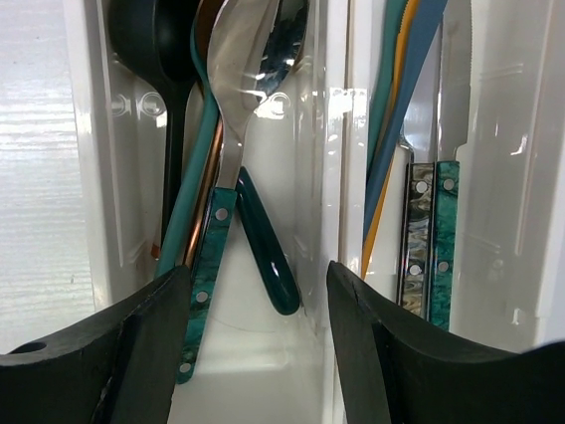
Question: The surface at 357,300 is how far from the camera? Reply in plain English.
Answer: Looks like 0.104 m.

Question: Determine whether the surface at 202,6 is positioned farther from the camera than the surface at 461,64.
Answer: nope

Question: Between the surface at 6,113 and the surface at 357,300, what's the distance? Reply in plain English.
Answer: About 0.188 m apart.

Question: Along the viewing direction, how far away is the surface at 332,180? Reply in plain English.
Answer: The surface at 332,180 sits about 0.154 m away.

